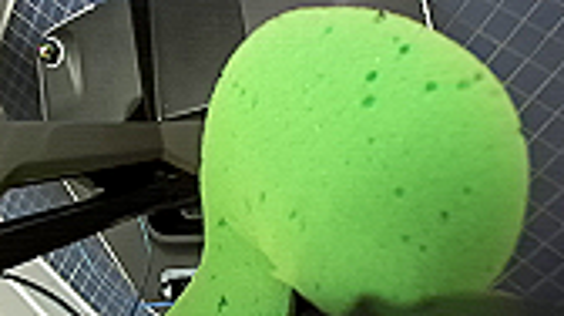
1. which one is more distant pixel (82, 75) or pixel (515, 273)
Pixel (515, 273).
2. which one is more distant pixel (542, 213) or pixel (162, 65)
Pixel (542, 213).
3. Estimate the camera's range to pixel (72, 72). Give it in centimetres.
51.5cm.
